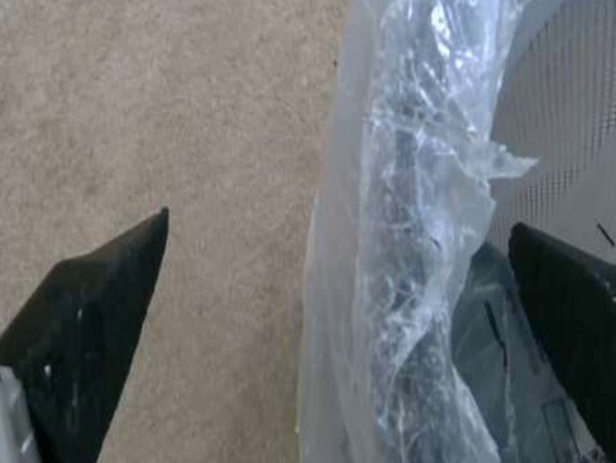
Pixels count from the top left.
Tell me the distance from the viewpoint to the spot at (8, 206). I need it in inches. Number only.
12.9
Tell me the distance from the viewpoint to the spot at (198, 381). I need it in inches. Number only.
12.5
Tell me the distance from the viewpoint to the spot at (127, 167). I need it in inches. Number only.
13.6
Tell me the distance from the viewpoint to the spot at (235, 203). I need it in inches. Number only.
13.7
